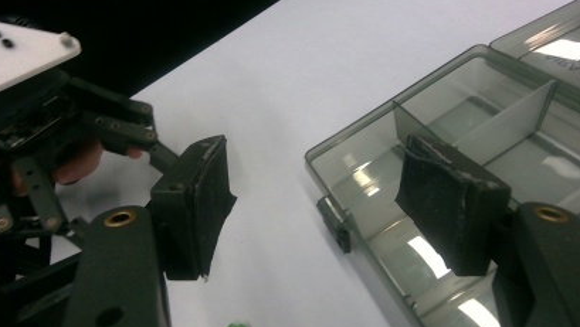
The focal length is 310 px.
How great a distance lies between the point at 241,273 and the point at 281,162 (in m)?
0.090

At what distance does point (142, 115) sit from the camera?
0.699 ft

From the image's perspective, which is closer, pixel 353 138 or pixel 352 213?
pixel 352 213

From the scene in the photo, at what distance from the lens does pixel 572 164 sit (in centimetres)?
16.7

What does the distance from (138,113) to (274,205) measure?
11.4 cm

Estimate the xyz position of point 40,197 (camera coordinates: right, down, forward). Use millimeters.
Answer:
(-142, 19, 176)

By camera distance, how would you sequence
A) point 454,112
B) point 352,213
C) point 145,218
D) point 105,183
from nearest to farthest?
1. point 145,218
2. point 352,213
3. point 454,112
4. point 105,183

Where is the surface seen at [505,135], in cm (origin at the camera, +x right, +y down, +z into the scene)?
(12.2, -1.6, 17.1)

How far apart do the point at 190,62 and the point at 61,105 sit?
0.222 m

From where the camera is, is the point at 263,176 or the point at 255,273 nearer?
the point at 255,273

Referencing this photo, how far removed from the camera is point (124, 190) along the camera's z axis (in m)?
0.303

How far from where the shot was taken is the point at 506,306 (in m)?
0.064

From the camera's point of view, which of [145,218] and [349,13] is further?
[349,13]

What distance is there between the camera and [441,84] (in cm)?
19.4

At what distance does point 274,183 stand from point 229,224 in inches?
1.80

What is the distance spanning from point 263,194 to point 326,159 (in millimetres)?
66

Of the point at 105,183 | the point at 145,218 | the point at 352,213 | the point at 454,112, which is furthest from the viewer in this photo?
the point at 105,183

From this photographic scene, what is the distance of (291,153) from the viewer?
0.249m

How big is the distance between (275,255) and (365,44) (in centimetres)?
21.2

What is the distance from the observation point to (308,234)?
0.663 ft

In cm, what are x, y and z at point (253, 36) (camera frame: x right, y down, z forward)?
(-4.5, -15.7, 37.9)

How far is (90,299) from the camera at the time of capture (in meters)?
0.051

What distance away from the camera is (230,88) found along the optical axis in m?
0.334
